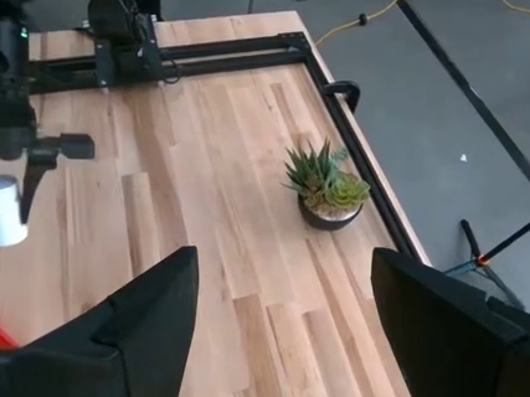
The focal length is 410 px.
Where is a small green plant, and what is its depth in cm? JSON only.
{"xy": [333, 191], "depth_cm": 60.2}
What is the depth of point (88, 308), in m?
0.56
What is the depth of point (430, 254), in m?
1.61
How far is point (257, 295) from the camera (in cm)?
58.6
